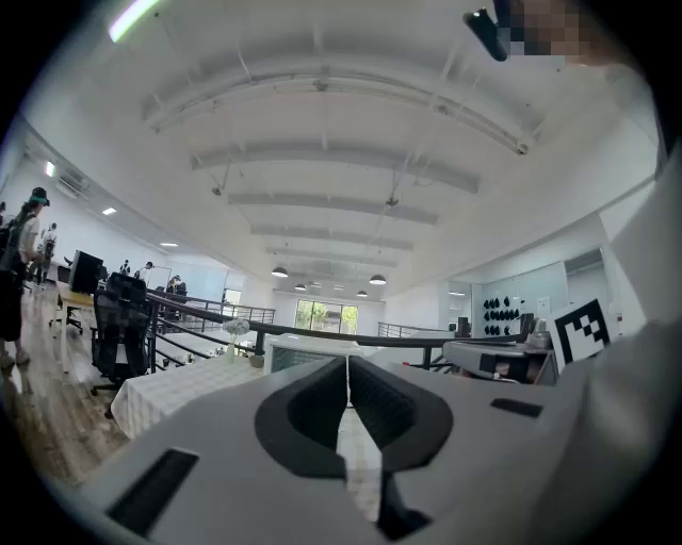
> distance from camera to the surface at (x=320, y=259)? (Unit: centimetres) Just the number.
619.3
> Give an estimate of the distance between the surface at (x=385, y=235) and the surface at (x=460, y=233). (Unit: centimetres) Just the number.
220.0
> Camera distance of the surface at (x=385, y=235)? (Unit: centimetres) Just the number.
476.0
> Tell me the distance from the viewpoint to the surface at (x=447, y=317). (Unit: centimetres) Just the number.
376.0
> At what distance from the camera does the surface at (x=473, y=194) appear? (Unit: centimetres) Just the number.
245.2
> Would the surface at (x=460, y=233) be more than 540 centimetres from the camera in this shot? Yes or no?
No.
